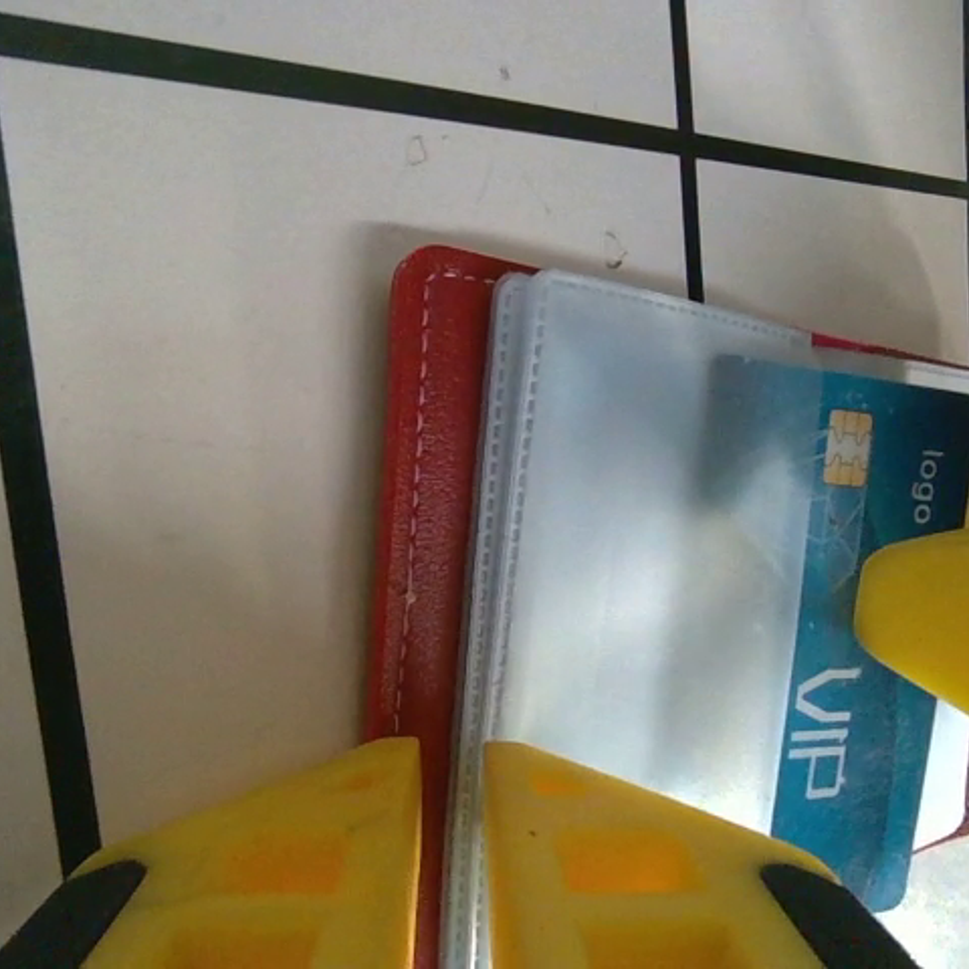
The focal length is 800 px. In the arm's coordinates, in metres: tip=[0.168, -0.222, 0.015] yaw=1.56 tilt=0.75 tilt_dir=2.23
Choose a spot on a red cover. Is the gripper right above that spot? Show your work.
Red cover: pixel (416, 525)
Spot straight below the gripper: (445, 778)
Gap right in the picture ≈ -0.004 m
Gap up in the picture ≈ 0.030 m
Picture right, in the arm's axes = (cos(yaw), sin(yaw)) = (cos(1.56), sin(1.56)) = (0.011, 1.000)
Picture up, in the arm's axes = (-sin(yaw), cos(yaw)) = (-1.000, 0.011)
Move = gap right × picture right + gap up × picture up = -0.004 × (0.011, 1.000) + 0.030 × (-1.000, 0.011) = (-0.030, -0.004) m
Target = tip + move = (0.168, -0.222) + (-0.030, -0.004) = (0.138, -0.226) m
Length of the move = √((-0.030)² + (-0.004)²) = 0.030 m
Lined up (within 0.02 m)? 0.030 ≥ 0.02, so no
